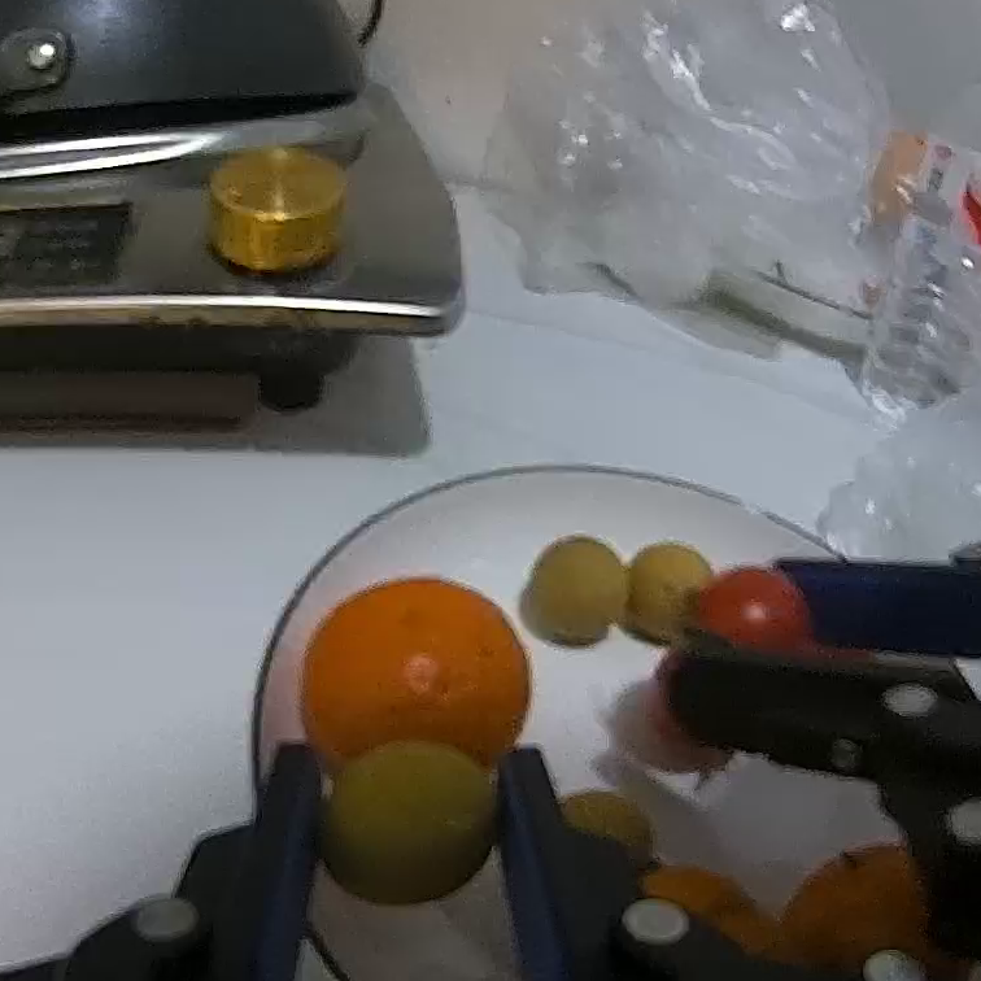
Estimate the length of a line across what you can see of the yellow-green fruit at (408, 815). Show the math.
Real size: about 2.4 cm
Edge pixels: (404, 905), (413, 741)
Size in the image = sqrt((413 - 404)^2 + (905 - 741)^2) = 164 px
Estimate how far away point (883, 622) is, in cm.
13.7
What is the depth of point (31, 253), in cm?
21.0
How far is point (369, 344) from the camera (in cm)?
33.4
